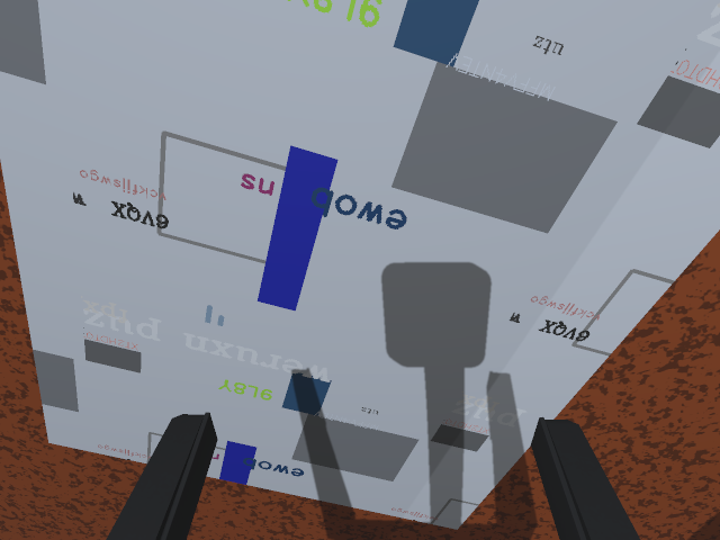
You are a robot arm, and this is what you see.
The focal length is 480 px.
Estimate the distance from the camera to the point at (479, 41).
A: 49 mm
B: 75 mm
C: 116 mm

C

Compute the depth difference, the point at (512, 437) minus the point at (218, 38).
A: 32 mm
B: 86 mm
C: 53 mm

B

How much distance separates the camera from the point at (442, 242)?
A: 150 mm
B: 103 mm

A

